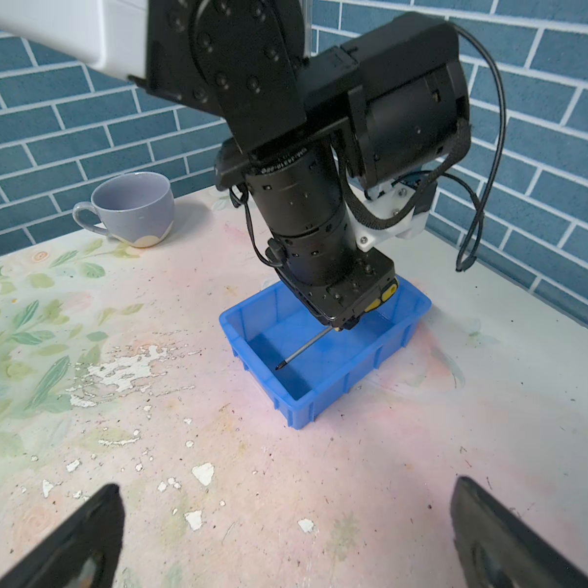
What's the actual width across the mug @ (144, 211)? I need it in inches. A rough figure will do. approx. 5 in
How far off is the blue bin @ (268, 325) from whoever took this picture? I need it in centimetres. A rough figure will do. approx. 42 cm
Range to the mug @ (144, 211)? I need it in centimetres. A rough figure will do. approx. 49 cm
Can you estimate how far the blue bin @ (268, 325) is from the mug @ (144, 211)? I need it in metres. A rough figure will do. approx. 0.25 m
